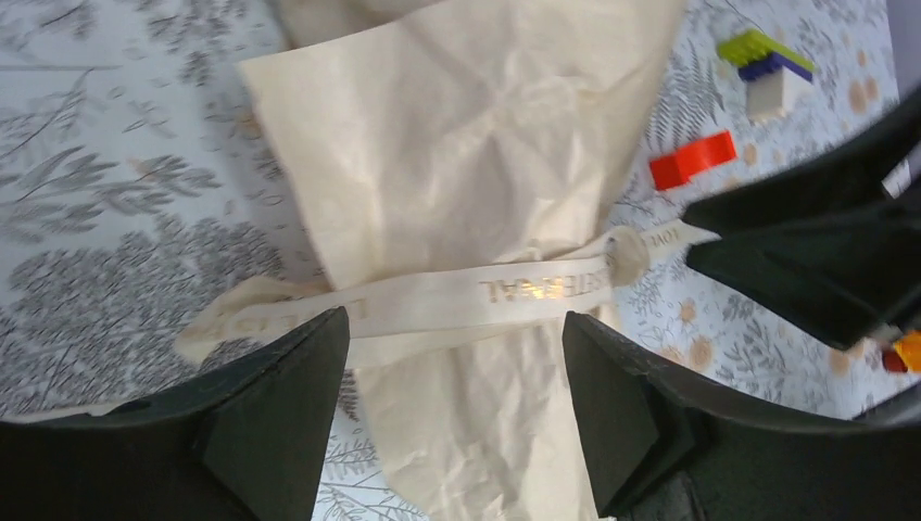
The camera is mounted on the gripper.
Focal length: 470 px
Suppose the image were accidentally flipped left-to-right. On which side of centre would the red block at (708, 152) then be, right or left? Left.
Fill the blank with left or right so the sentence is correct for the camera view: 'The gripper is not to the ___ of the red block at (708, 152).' Right.
